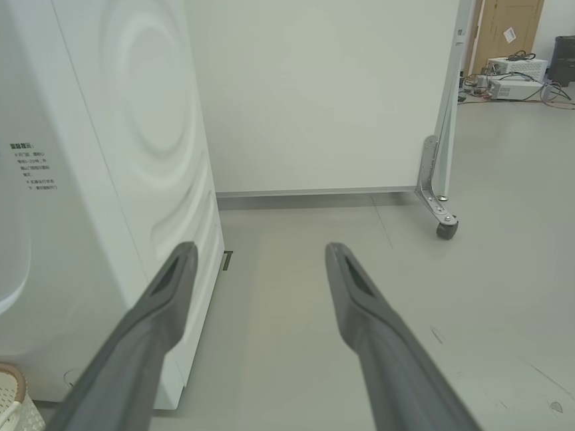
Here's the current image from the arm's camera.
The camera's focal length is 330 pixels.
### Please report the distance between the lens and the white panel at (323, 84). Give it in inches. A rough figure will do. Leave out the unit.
36

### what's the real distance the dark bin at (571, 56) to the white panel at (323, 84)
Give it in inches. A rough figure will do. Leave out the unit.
133

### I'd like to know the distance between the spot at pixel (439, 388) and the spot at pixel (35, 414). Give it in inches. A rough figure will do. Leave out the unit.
24

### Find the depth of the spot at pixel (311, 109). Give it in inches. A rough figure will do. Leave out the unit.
38

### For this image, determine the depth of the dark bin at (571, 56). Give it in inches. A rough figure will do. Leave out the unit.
123

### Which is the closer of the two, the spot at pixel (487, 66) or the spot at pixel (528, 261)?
spot at pixel (528, 261)

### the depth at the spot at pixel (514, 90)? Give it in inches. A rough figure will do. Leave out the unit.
113

